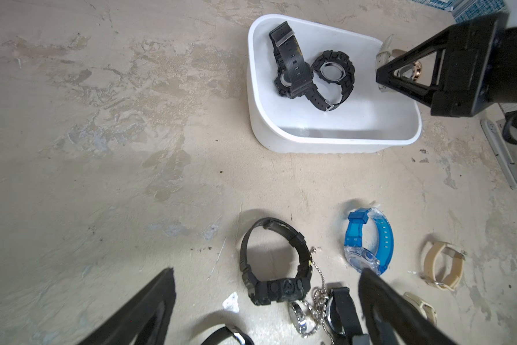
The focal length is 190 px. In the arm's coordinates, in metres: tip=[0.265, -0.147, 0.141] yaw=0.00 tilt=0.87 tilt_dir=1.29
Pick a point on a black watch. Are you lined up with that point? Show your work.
Black watch: pixel (289, 289)
Spot straight below the gripper: (232, 259)
Gap right in the picture ≈ 0.044 m
Gap up in the picture ≈ -0.021 m
Picture right, in the arm's axes = (cos(yaw), sin(yaw)) = (cos(0.00), sin(0.00)) = (1.000, 0.000)
Picture up, in the arm's axes = (-sin(yaw), cos(yaw)) = (0.000, 1.000)
Move = gap right × picture right + gap up × picture up = 0.044 × (1.000, 0.000) + (-0.021) × (0.000, 1.000) = (0.044, -0.021) m
Target = tip + move = (0.265, -0.147) + (0.044, -0.021) = (0.309, -0.168) m
Length of the move = √(0.044² + (-0.021)²) = 0.049 m
Lined up (within 0.02 m)? 0.049 ≥ 0.02, so no
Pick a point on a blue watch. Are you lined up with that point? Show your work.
Blue watch: pixel (362, 258)
Spot straight below the gripper: (232, 259)
Gap right in the picture ≈ 0.143 m
Gap up in the picture ≈ -0.002 m
Picture right, in the arm's axes = (cos(yaw), sin(yaw)) = (cos(0.00), sin(0.00)) = (1.000, 0.000)
Picture up, in the arm's axes = (-sin(yaw), cos(yaw)) = (0.000, 1.000)
Move = gap right × picture right + gap up × picture up = 0.143 × (1.000, 0.000) + (-0.002) × (0.000, 1.000) = (0.143, -0.002) m
Target = tip + move = (0.265, -0.147) + (0.143, -0.002) = (0.408, -0.149) m
Length of the move = √(0.143² + (-0.002)²) = 0.143 m
Lined up (within 0.02 m)? 0.143 ≥ 0.02, so no
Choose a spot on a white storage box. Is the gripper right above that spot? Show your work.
White storage box: pixel (376, 121)
Spot straight below the gripper: (232, 259)
Gap right in the picture ≈ 0.232 m
Gap up in the picture ≈ 0.196 m
Picture right, in the arm's axes = (cos(yaw), sin(yaw)) = (cos(0.00), sin(0.00)) = (1.000, 0.000)
Picture up, in the arm's axes = (-sin(yaw), cos(yaw)) = (0.000, 1.000)
Move = gap right × picture right + gap up × picture up = 0.232 × (1.000, 0.000) + 0.196 × (0.000, 1.000) = (0.232, 0.196) m
Target = tip + move = (0.265, -0.147) + (0.232, 0.196) = (0.497, 0.049) m
Length of the move = √(0.232² + 0.196²) = 0.304 m
Lined up (within 0.02 m)? 0.304 ≥ 0.02, so no
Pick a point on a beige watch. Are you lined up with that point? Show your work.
Beige watch: pixel (416, 299)
Spot straight below the gripper: (232, 259)
Gap right in the picture ≈ 0.220 m
Gap up in the picture ≈ -0.046 m
Picture right, in the arm's axes = (cos(yaw), sin(yaw)) = (cos(0.00), sin(0.00)) = (1.000, 0.000)
Picture up, in the arm's axes = (-sin(yaw), cos(yaw)) = (0.000, 1.000)
Move = gap right × picture right + gap up × picture up = 0.220 × (1.000, 0.000) + (-0.046) × (0.000, 1.000) = (0.220, -0.046) m
Target = tip + move = (0.265, -0.147) + (0.220, -0.046) = (0.485, -0.193) m
Length of the move = √(0.220² + (-0.046)²) = 0.225 m
Lined up (within 0.02 m)? 0.225 ≥ 0.02, so no
